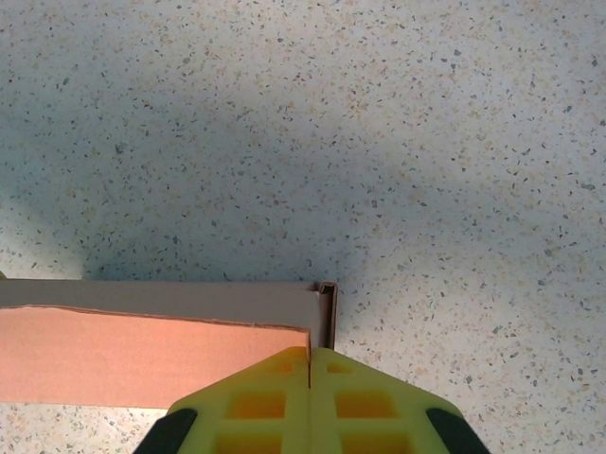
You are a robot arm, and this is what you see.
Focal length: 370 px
Identify the one closer to the camera: the spot at pixel (365, 382) or the spot at pixel (121, 100). Answer in a sentence.
Answer: Of the spot at pixel (365, 382) and the spot at pixel (121, 100), the lower depth value goes to the spot at pixel (365, 382).
